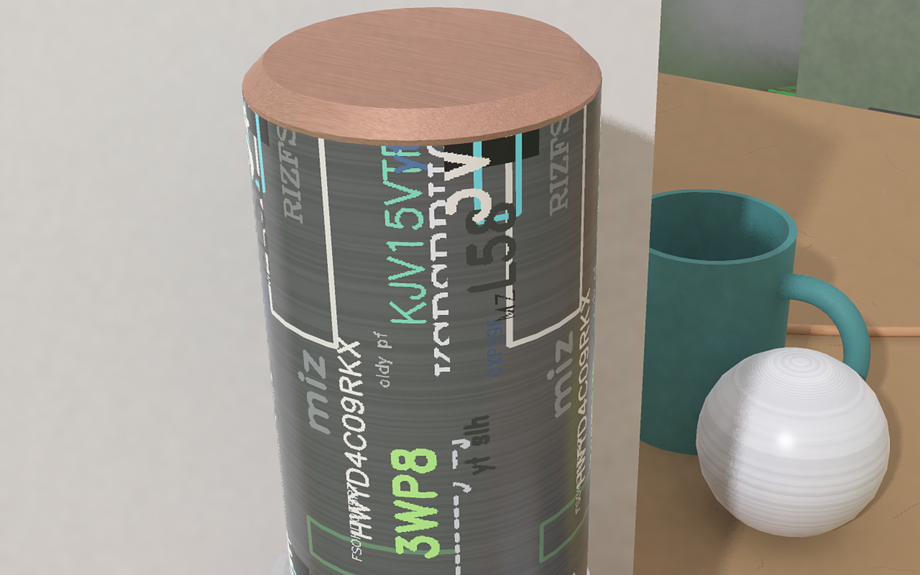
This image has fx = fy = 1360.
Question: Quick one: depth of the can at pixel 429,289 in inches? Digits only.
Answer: 9.2

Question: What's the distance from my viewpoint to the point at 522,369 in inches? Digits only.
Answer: 9.7

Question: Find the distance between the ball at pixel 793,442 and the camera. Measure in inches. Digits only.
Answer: 17.7

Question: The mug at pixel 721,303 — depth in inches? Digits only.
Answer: 19.7

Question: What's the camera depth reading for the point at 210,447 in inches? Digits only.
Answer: 13.7

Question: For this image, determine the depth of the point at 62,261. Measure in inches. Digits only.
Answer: 12.1

